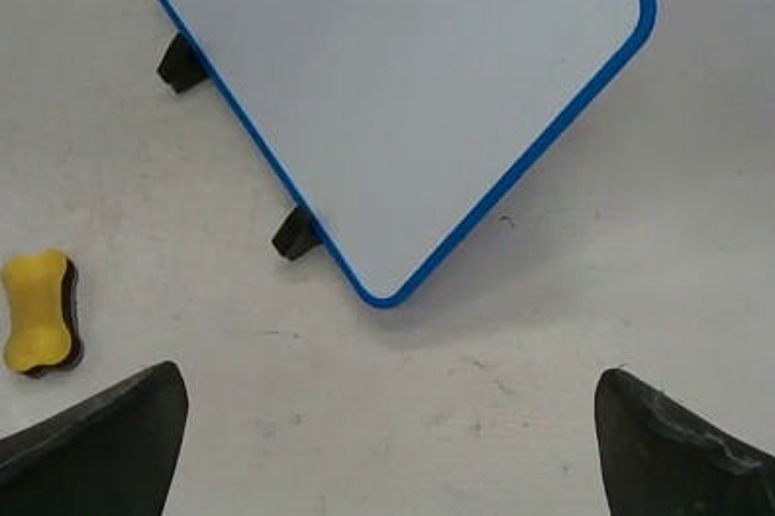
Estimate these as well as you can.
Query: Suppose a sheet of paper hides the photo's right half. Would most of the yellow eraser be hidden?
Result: no
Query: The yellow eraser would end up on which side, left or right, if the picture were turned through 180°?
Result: right
